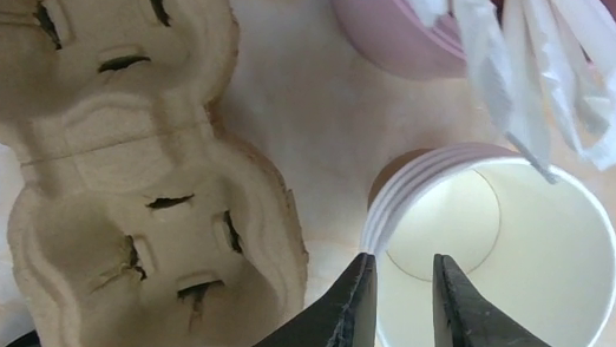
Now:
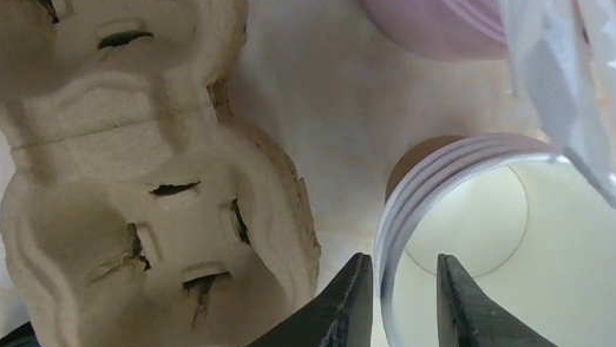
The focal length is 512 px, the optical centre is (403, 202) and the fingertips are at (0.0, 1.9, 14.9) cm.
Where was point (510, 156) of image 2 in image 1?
[477, 160]
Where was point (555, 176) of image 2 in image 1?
[522, 181]
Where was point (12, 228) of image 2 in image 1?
[20, 239]
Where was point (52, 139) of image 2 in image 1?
[58, 156]
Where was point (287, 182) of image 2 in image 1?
[277, 192]
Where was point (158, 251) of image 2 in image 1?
[154, 262]
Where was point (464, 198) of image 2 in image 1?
[440, 203]
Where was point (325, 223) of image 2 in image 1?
[311, 233]
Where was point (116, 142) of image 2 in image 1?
[120, 156]
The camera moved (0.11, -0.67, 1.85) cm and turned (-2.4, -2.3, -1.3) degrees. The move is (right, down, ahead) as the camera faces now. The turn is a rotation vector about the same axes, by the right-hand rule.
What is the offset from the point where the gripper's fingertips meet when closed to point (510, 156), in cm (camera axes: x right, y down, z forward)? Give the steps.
Match in image 1: (477, 160)
Lens distortion: small
Without the rotation = (477, 160) rotated by (2.4, 2.3, 1.3) degrees = (500, 140)
Parallax in y = 140 - 156 = -16 px
Pixels from centre = 140 - 202 = -62 px
Depth = (focal length * move down - pixels from centre * move ahead) / parallax = (512 * (-0.67) - (-62) * 1.85) / (-16) = (-343.04 - (-114.7)) / (-16) = -228.34 / (-16) = 14.3 cm
Right of the camera = (x - centre x) * depth / focal length = (510 - 403) * 14.3 / 512 = 3.0 cm
Down from the camera = (y - centre y) * depth / focal length = (156 - 202) * 14.3 / 512 = -1.3 cm
Offset = (right, down, depth) - fingertips = (3.0, -1.3, 14.3) - (0.0, 1.9, 14.9) = (3.0, -3.2, -0.6) cm
Between the fingers? no
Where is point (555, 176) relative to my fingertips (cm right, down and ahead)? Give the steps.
Match in image 1: (522, 181)
Lens distortion: small
Without the rotation = (522, 181) rotated by (2.4, 2.3, 1.3) degrees = (545, 162)
Parallax in y = 162 - 176 = -14 px
Pixels from centre = 162 - 202 = -40 px
Depth = (focal length * move down - pixels from centre * move ahead) / parallax = (512 * (-0.67) - (-40) * 1.85) / (-14) = (-343.04 - (-74)) / (-14) = -269.04 / (-14) = 19.2 cm
Right of the camera = (x - centre x) * depth / focal length = (555 - 403) * 19.2 / 512 = 5.7 cm
Down from the camera = (y - centre y) * depth / focal length = (176 - 202) * 19.2 / 512 = -1.0 cm
Offset = (right, down, depth) - fingertips = (5.7, -1.0, 19.2) - (0.0, 1.9, 14.9) = (5.7, -2.9, 4.3) cm
Between the fingers? no
